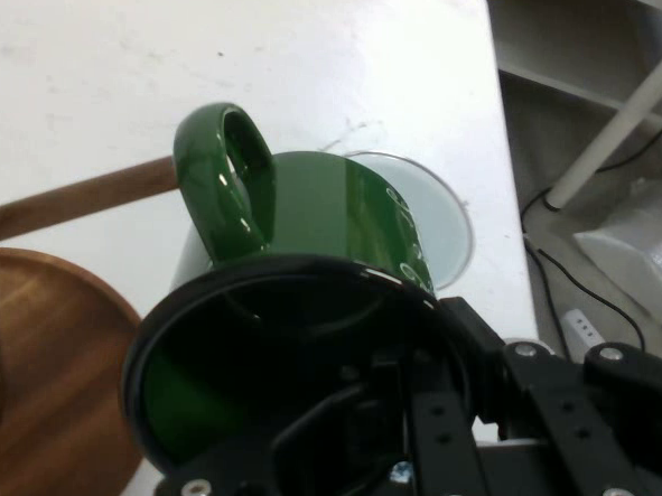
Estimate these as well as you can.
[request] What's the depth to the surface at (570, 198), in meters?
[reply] About 1.439 m.
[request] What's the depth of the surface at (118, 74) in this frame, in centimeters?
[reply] About 42.6 cm.
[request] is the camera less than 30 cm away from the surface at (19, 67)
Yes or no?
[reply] No.
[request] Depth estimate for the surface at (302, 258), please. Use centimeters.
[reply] About 14.3 cm.
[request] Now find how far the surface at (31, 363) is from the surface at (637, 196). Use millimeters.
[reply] About 1374 mm.
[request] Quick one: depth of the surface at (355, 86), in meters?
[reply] About 0.502 m.
